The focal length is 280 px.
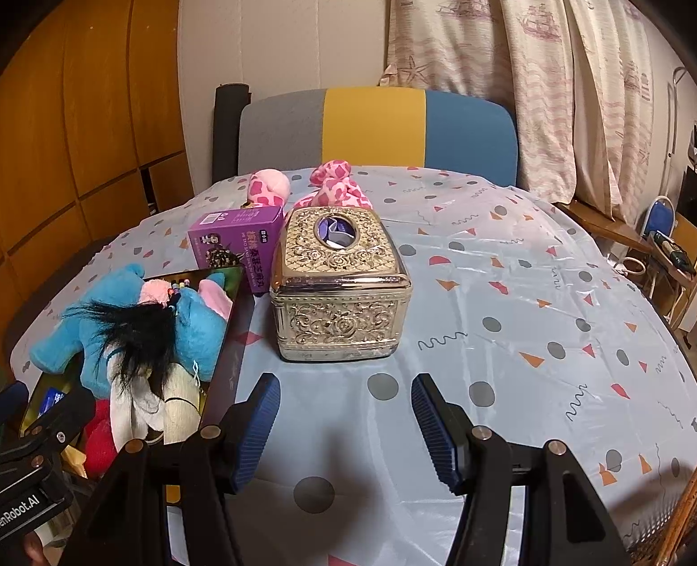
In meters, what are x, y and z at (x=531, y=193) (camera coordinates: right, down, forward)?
(0.708, -0.363, 0.858)

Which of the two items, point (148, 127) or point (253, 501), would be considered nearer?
point (253, 501)

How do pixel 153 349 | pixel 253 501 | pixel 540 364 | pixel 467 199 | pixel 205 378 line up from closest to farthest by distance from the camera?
pixel 253 501 → pixel 153 349 → pixel 205 378 → pixel 540 364 → pixel 467 199

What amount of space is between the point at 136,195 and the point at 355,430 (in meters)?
1.357

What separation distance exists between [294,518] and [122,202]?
1.322m

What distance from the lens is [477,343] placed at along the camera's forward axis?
290 mm

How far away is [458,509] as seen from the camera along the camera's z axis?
0.140 metres

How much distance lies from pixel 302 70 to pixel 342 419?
1368 mm

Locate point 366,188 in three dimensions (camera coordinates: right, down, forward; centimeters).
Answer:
(4.8, -25.7, 71.4)

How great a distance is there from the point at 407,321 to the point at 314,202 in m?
0.194

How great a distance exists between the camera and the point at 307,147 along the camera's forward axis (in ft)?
3.116

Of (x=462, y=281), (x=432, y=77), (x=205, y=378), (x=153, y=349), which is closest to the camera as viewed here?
(x=153, y=349)

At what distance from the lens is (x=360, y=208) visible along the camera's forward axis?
13.23 inches

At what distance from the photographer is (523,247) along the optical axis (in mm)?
475

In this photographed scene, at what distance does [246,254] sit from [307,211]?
93 millimetres

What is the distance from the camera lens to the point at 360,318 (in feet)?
0.765

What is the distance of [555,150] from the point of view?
2.546 feet

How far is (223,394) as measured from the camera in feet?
0.640

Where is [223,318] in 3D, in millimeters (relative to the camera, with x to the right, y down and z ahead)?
(-114, 31, 232)

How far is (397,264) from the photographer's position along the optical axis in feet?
0.775

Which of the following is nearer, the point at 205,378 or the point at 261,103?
the point at 205,378

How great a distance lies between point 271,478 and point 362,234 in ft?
0.772

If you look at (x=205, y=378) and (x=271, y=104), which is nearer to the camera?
(x=205, y=378)
